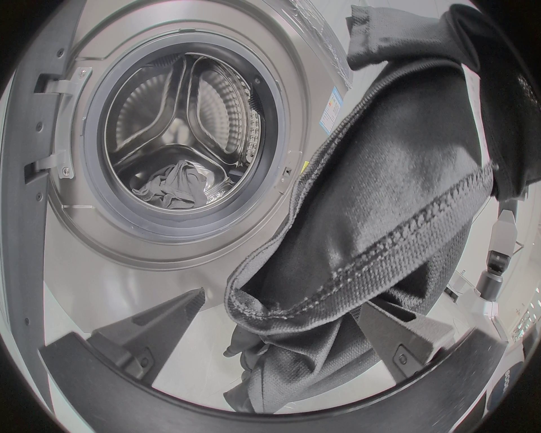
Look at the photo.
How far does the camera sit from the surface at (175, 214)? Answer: 11 inches
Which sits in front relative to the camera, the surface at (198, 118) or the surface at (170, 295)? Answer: the surface at (170, 295)
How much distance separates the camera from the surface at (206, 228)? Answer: 11 inches
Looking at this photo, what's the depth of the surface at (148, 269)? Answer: 8 inches
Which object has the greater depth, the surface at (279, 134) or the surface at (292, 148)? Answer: the surface at (292, 148)
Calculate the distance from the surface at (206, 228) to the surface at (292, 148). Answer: 10 inches
